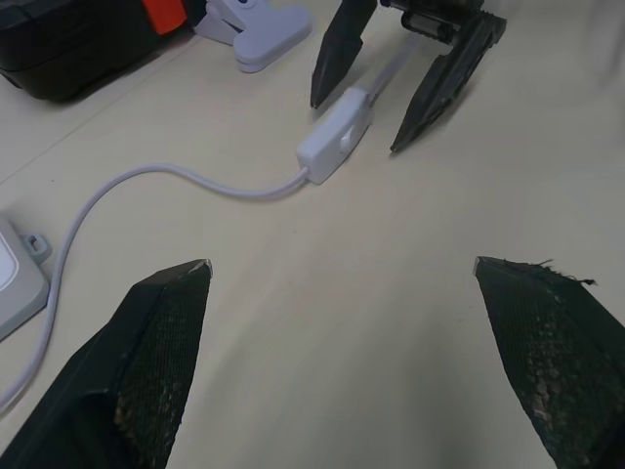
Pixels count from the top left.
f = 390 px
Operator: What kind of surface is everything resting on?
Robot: A smooth, pale, cream-coloured tabletop
Operator: Estimate depth: the switch at pixel x=336, y=132. In cm, please. Roughly is fine.
Robot: 21
Operator: Along the viewing direction, how far away is the spot at x=32, y=85 (cm)? Roughly is fine.
Robot: 30
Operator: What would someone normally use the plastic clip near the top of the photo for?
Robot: Clamping or holding something in place
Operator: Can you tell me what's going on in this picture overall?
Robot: Dark gripper fingers reach in from the bottom corners over a pale surface, and another pair of dark jaws comes in from the top. A thin pale cord with a small inline switch curves across the surface. Around the edges are a pale plastic clip, part of a black case with an orange-red patch, and part of a white object.
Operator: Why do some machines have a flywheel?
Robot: A flywheel stores rotational energy and helps keep the machine's speed steady.
